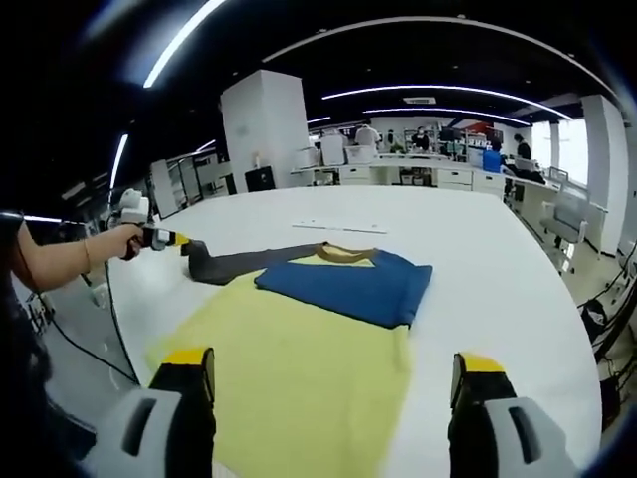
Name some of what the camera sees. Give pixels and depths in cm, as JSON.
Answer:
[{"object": "thick white pillar", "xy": [263, 127], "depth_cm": 261.3}, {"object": "yellow garment", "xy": [299, 373], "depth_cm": 20.5}]

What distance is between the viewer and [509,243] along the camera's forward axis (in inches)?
14.91

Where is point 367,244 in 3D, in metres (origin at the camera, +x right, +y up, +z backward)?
(0.087, 0.024, -0.470)

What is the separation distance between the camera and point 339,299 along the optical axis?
307mm

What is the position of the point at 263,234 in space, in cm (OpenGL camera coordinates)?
(-19.8, 6.2, -61.0)

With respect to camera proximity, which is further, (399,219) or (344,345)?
(399,219)

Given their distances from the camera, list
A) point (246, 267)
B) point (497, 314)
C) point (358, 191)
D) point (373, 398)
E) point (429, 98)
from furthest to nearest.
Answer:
1. point (429, 98)
2. point (358, 191)
3. point (246, 267)
4. point (497, 314)
5. point (373, 398)

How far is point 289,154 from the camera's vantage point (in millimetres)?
3022

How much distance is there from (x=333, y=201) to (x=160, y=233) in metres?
0.632

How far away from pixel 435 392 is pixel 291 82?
4196mm

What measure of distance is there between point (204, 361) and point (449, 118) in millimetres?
6428

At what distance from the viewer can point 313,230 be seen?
58.1 centimetres

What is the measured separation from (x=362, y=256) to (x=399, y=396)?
0.283 m

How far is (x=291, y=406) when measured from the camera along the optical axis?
17.1 centimetres

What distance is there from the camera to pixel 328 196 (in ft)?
2.952

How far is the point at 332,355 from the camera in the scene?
8.69 inches

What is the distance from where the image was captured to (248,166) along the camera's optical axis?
299.6 centimetres

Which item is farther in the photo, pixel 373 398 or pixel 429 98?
pixel 429 98
